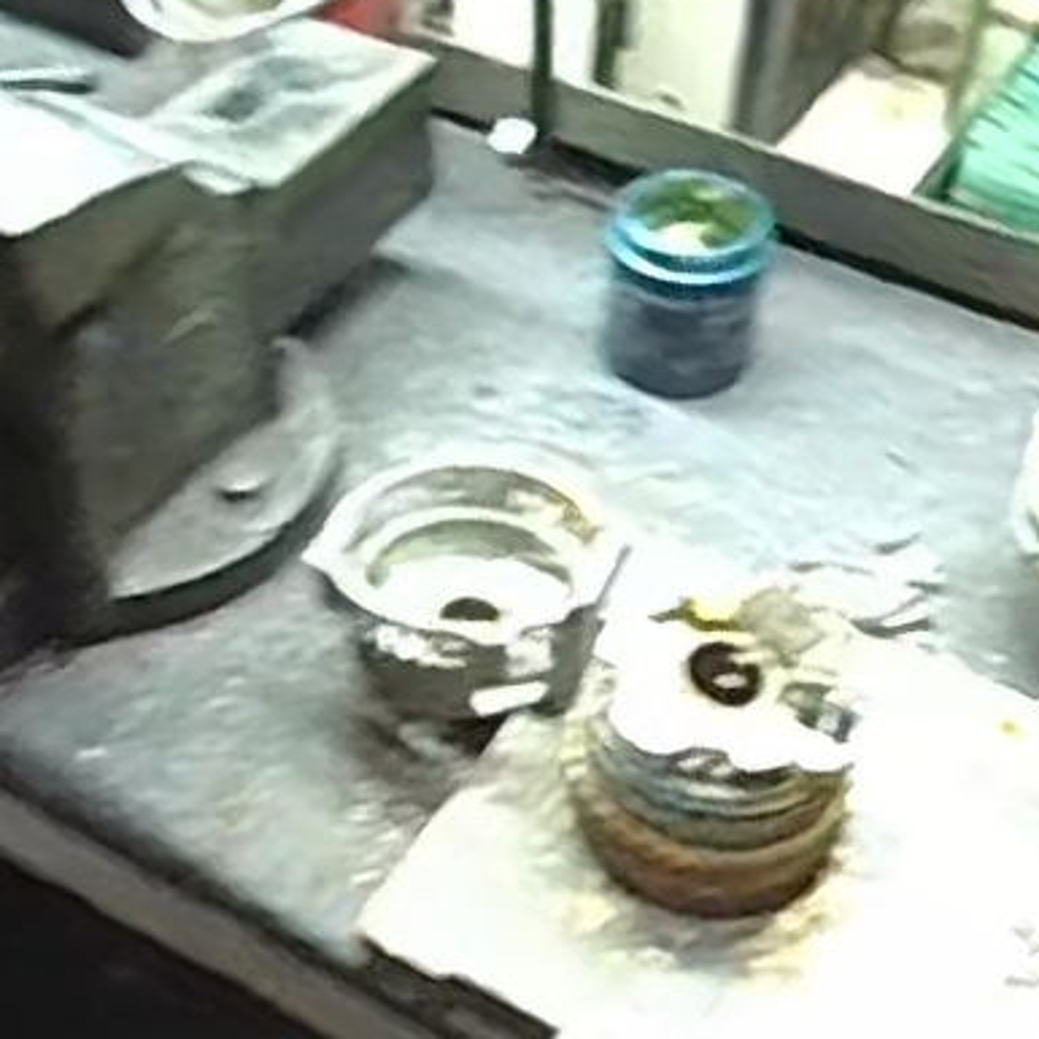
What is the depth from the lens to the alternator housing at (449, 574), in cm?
88.3
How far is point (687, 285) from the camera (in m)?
1.010
